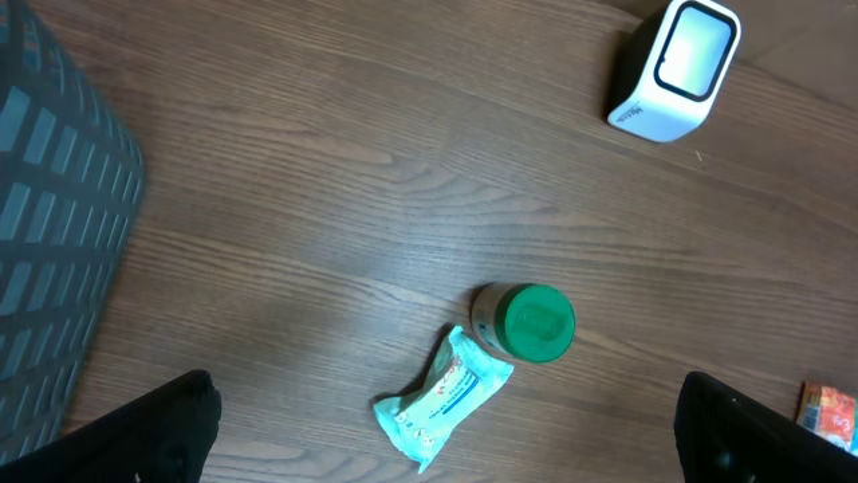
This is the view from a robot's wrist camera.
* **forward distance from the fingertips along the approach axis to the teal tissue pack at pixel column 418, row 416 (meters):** 0.206
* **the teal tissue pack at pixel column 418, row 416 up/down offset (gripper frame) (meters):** down: 0.234
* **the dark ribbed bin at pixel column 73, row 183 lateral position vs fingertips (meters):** left: 0.208
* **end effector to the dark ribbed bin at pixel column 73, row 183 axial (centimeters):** 16.9
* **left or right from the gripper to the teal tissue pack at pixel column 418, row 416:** left
